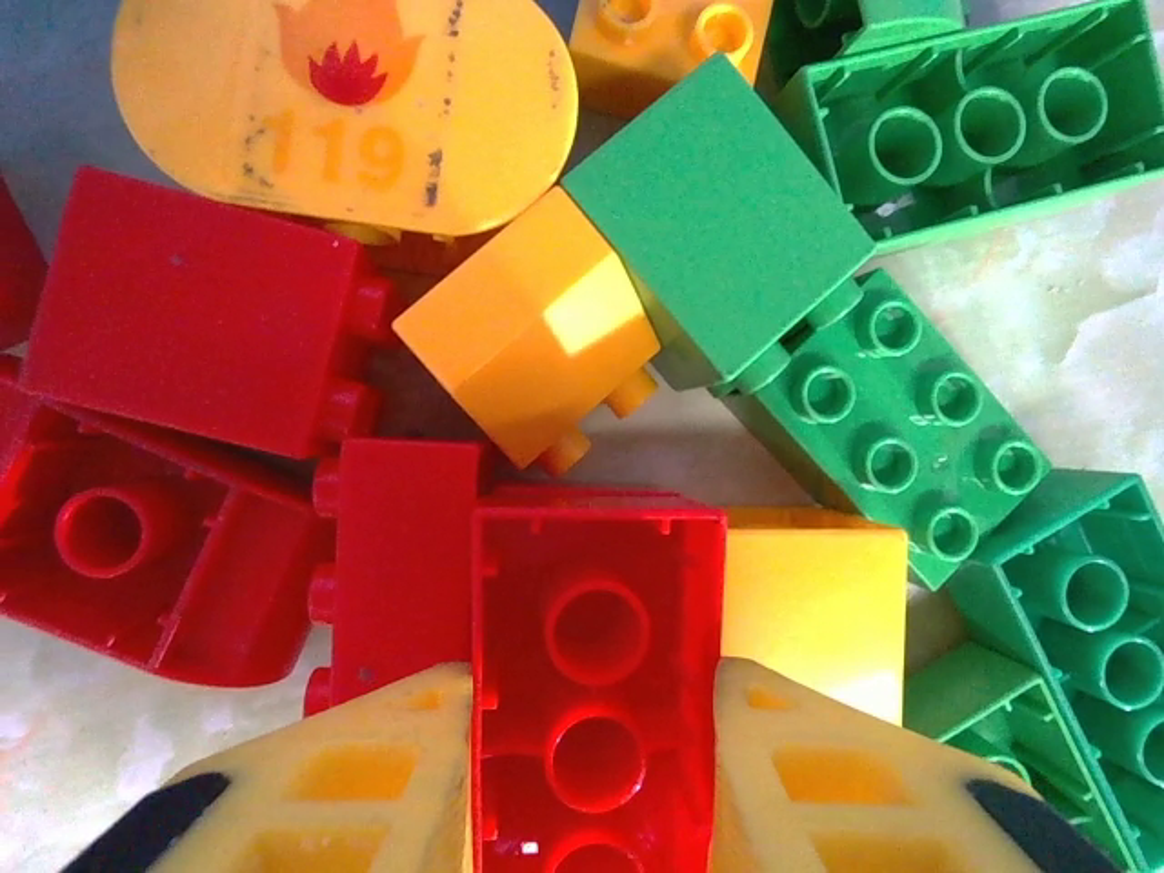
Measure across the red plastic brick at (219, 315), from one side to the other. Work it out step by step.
Physical size ≈ 3.1 cm
Edge pixels: (189, 431), (247, 211)
Size in pixels = √((247 - 189)² + (431 - 211)²) = 228 px
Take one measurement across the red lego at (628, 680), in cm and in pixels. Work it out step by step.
Physical size ≈ 2.9 cm
Edge pixels: (475, 680), (712, 680)
Size in pixels = 712 - 475 = 237 px
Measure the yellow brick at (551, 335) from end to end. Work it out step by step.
Physical size ≈ 3.1 cm
Edge pixels: (464, 408), (626, 273)
Size in pixels = √((626 - 464)² + (408 - 273)²) = 211 px
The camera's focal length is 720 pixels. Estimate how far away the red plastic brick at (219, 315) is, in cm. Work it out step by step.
Depth = focal length × physical size / size in pixels = 720 × 3.1 / 228 = 9.8 cm
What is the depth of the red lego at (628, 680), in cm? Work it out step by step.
Depth = focal length × physical size / size in pixels = 720 × 2.9 / 237 = 8.8 cm
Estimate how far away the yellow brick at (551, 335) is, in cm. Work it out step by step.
Depth = focal length × physical size / size in pixels = 720 × 3.1 / 211 = 10.6 cm
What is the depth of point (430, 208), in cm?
10.1
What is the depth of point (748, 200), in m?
0.11
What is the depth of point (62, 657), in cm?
12.5
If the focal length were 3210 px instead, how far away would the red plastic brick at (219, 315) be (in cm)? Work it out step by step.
Depth = focal length × physical size / size in pixels = 3210 × 3.1 / 228 = 43.6 cm
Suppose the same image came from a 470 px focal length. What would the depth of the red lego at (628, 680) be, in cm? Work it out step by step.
Depth = focal length × physical size / size in pixels = 470 × 2.9 / 237 = 5.8 cm
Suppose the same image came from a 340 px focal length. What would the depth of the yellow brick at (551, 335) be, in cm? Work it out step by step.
Depth = focal length × physical size / size in pixels = 340 × 3.1 / 211 = 5.0 cm
